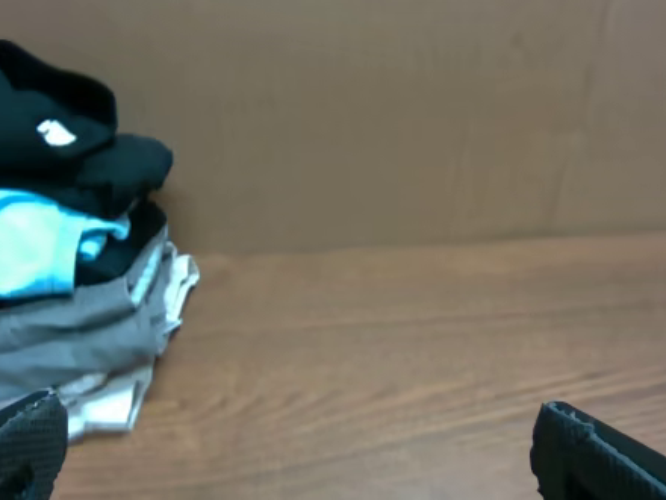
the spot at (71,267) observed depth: 37.1 centimeters
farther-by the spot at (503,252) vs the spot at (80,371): 27.7 centimeters
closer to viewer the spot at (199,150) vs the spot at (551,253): the spot at (199,150)
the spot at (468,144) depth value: 60.0 centimeters
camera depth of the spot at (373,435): 38.3 centimeters
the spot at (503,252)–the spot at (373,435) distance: 35.0 centimeters
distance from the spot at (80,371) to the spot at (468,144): 47.9 centimeters
